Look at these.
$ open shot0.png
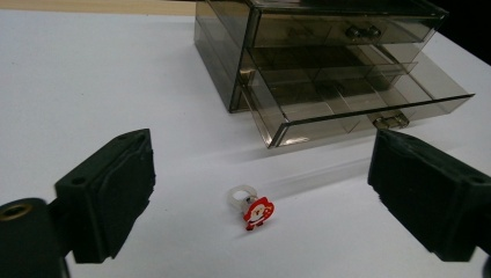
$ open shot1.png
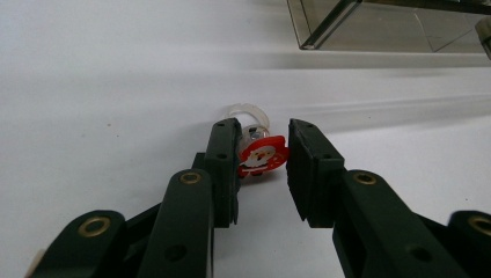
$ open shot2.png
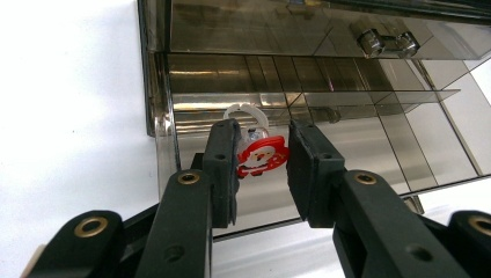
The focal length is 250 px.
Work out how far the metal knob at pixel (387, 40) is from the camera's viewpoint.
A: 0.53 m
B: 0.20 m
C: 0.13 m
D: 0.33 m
C
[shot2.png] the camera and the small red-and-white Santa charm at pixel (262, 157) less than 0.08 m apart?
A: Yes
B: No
B
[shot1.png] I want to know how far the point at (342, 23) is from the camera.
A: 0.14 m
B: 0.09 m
B
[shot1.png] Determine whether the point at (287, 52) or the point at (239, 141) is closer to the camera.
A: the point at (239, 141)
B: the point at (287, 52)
A
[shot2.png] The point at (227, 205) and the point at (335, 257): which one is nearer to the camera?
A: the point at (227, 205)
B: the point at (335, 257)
A
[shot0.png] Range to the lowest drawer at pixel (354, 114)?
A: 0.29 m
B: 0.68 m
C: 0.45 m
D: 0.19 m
D
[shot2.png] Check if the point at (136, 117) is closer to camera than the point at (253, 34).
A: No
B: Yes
A
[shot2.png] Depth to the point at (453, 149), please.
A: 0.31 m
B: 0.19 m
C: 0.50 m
B
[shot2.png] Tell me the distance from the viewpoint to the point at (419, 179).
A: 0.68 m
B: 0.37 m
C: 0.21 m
C
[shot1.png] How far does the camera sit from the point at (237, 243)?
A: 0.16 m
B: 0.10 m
B
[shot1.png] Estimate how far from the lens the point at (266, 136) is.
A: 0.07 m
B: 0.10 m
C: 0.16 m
B
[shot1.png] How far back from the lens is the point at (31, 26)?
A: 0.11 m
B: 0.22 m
A
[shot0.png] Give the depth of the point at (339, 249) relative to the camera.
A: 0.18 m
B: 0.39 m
A
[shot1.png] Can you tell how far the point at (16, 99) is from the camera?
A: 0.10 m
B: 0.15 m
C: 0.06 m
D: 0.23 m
A
